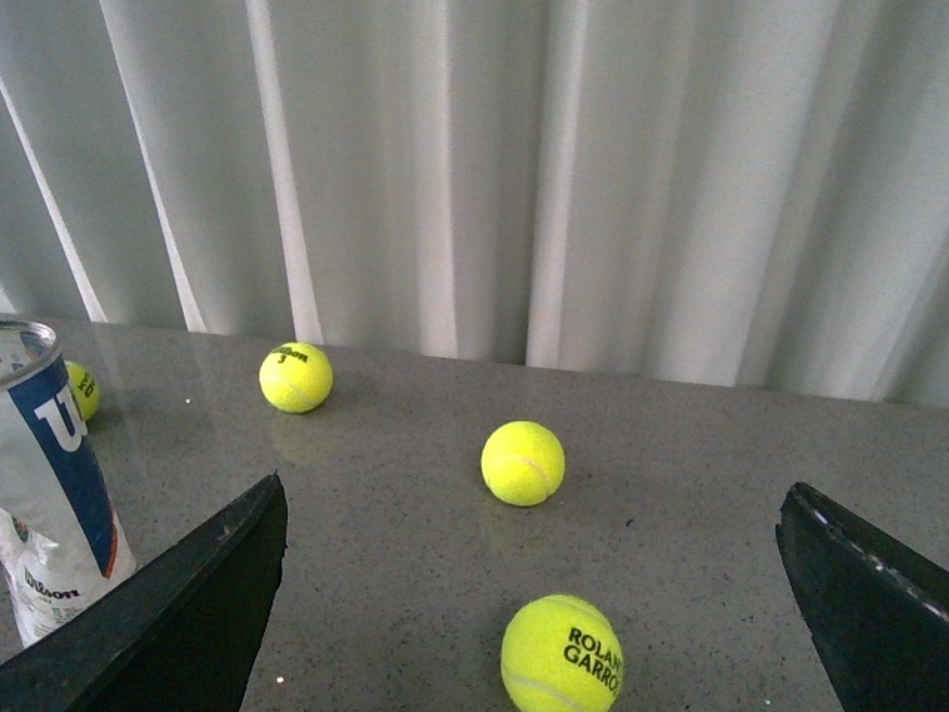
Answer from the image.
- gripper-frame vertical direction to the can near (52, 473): Down.
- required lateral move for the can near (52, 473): Left.
